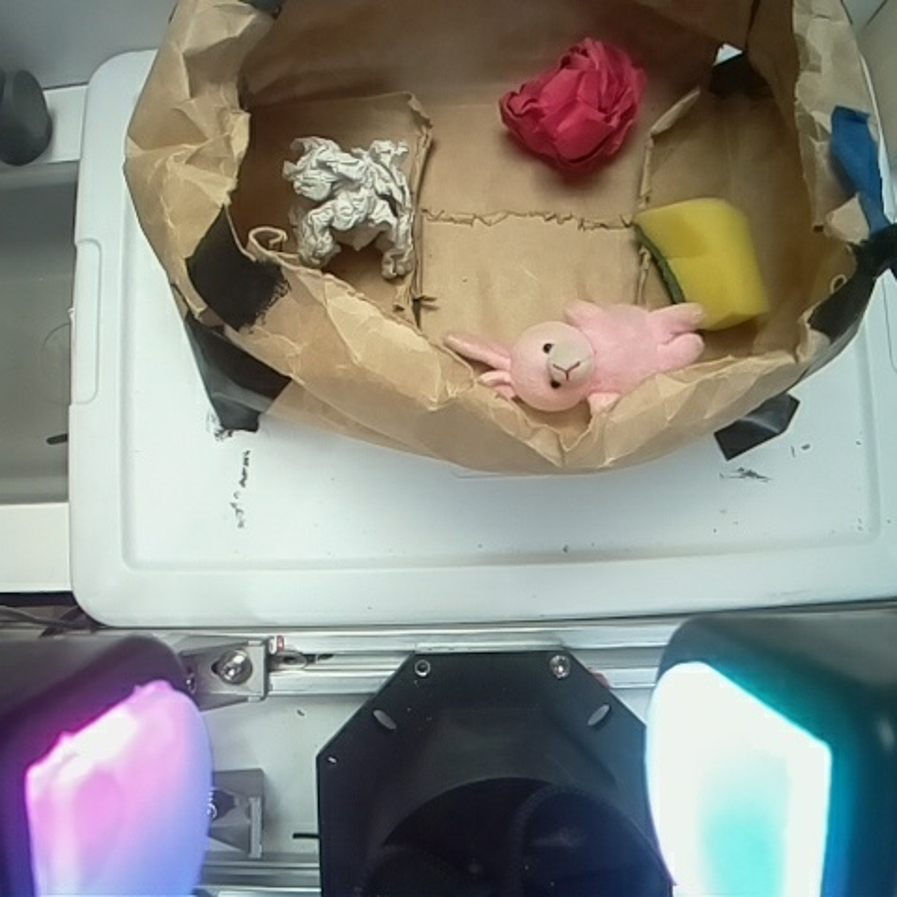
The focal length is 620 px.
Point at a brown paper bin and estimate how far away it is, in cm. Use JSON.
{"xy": [193, 141], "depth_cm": 19.7}
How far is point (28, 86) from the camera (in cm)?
31.0
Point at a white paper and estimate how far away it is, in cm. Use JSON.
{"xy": [346, 199], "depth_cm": 24.5}
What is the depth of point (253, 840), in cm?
26.9
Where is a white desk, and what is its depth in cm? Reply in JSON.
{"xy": [492, 544], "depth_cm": 28.0}
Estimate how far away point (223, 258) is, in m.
0.170
